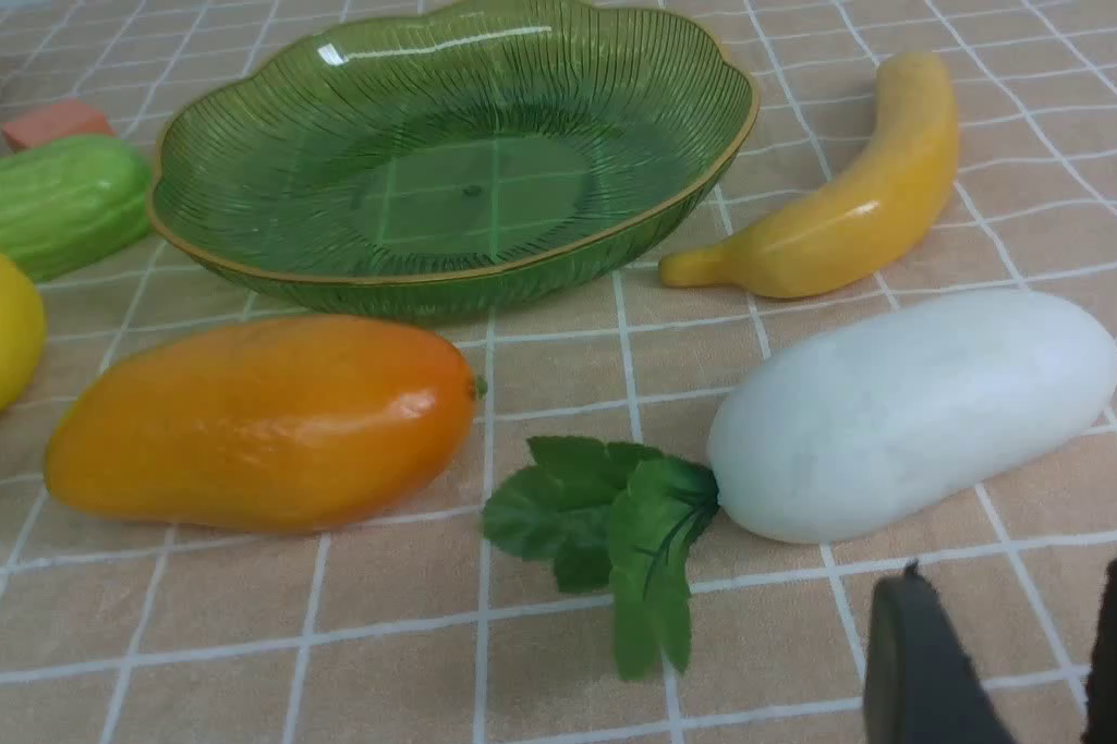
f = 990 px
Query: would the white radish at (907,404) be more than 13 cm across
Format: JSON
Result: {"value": false}
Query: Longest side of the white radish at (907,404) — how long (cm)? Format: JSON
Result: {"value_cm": 11.8}
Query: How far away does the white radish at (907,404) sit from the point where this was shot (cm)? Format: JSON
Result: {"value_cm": 25.1}
